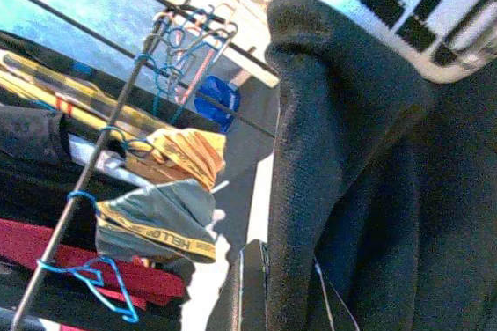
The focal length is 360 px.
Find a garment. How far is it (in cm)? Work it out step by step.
Position in the image: (157, 224)
Edge pixels: (98, 220), (210, 220)
Size in pixels = 210 - 98 = 112 px
Physical size ≈ 24.5 cm
Depth = focal length × physical size / size in pixels = 360 × 24.5 / 112 = 78.8 cm
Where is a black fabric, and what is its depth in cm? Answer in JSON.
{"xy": [391, 160], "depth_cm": 11.1}
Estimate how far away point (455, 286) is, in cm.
10.9
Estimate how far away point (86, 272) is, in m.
0.733
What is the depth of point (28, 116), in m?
0.774
